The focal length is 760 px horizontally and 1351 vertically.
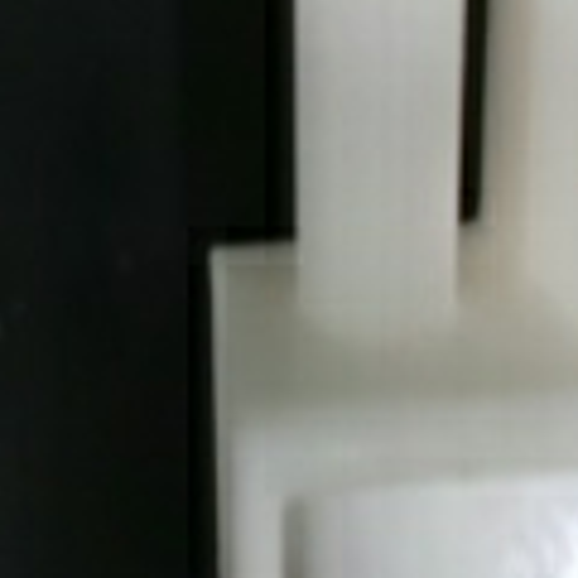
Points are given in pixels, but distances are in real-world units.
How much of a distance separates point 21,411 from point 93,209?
0.65 inches

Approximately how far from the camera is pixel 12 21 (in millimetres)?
80

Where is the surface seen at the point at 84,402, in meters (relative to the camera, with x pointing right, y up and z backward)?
(-0.024, -0.008, -0.088)

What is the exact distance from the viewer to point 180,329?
0.09 metres

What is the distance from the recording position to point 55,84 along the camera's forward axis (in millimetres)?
82

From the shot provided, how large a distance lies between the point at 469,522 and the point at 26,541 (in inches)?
2.02

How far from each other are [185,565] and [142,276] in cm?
1.9

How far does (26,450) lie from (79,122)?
0.076 ft

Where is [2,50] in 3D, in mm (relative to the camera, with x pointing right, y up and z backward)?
(-31, 15, -81)

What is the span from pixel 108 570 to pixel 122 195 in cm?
2.5

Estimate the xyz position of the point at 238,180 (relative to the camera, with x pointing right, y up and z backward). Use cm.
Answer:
(-0.6, 0.7, -8.5)

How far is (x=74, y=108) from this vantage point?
0.08 meters

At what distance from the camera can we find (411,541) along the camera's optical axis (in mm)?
85

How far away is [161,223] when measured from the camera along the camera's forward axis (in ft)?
0.28

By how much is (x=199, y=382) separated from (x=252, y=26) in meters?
0.02

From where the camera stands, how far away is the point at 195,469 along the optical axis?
88 mm

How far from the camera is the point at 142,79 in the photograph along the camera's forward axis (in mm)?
84

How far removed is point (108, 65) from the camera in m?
0.08
